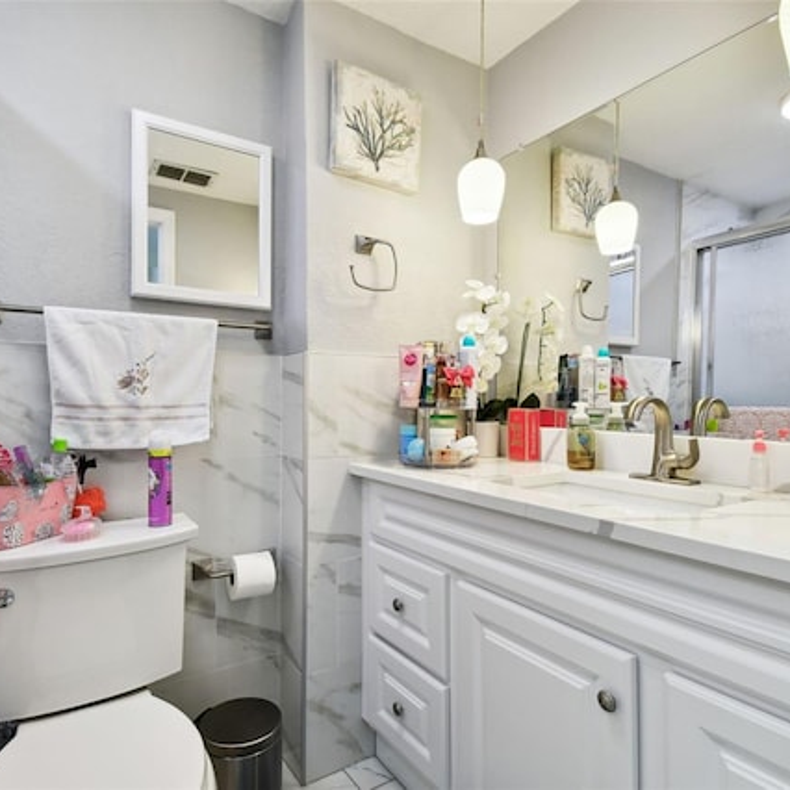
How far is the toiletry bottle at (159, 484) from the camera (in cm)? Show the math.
Edges: (159, 430), (159, 527)
Physical span: about 24.2 cm
Span in the image = 527 - 430 = 97 px
Focal length: about 520 px
Depth = focal length * physical span / span in the image = 520 * 24.2 / 97 = 129.7 cm
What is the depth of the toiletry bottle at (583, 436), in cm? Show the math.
Edges: (581, 401), (581, 470)
Physical span: about 19.9 cm
Span in the image = 470 - 401 = 69 px
Depth = focal length * physical span / span in the image = 520 * 19.9 / 69 = 150.0 cm
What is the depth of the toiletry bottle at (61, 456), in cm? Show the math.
Edges: (61, 437), (61, 479)
Physical span: about 10.0 cm
Span in the image = 479 - 437 = 42 px
Depth = focal length * physical span / span in the image = 520 * 10.0 / 42 = 123.8 cm
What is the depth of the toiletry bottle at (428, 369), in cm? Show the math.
Edges: (429, 341), (427, 405)
Physical span: about 19.5 cm
Span in the image = sqrt((429 - 427)^2 + (405 - 341)^2) = 64 px
Depth = focal length * physical span / span in the image = 520 * 19.5 / 64 = 158.4 cm
